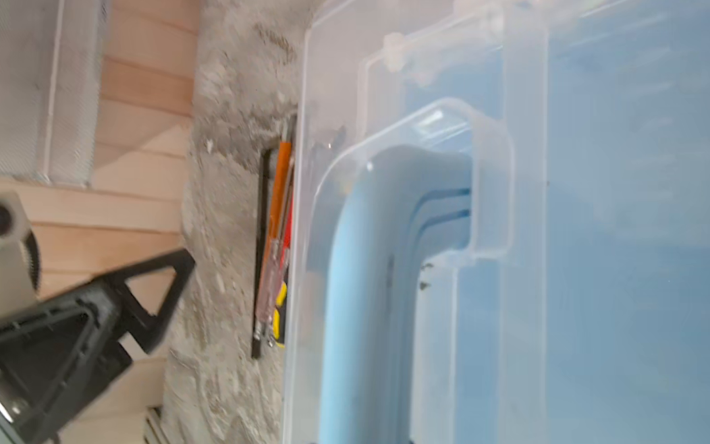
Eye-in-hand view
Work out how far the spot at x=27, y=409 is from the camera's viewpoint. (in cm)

22.4

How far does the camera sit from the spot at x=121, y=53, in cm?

68.0

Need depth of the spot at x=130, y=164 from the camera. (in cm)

70.4

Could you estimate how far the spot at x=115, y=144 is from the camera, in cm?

68.8

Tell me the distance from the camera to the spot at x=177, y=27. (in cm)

72.4

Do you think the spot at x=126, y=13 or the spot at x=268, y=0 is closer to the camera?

spot at x=268, y=0

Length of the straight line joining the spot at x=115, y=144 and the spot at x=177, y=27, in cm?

20.5

